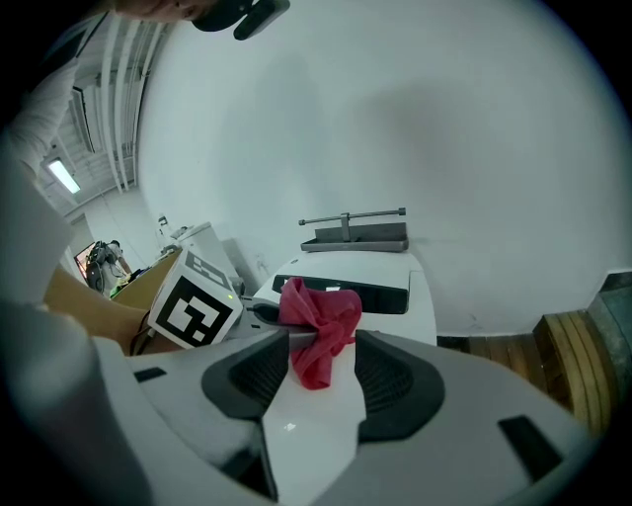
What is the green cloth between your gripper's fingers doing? The cloth between my gripper's fingers is pinkish-red, not green, and it's hanging crumpled.
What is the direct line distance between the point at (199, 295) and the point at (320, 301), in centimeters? 15.4
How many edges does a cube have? Twelve edges
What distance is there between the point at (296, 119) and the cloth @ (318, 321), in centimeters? 52.8
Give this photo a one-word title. Grasp
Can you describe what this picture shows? My gripper holds a crumpled pinkish-red cloth in front of a white object with a grey tray-like fixture behind it, near a pale wall, with a black-and-white marker cube to the left.
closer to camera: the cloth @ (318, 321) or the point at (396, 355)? point at (396, 355)
